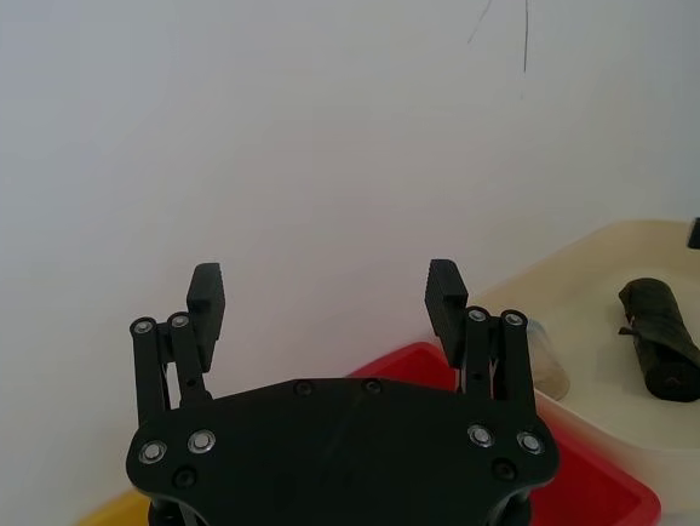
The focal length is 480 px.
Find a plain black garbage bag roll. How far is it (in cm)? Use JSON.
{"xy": [658, 338], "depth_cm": 47.7}
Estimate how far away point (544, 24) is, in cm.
50.6
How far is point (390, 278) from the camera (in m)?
0.479
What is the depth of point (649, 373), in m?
0.464
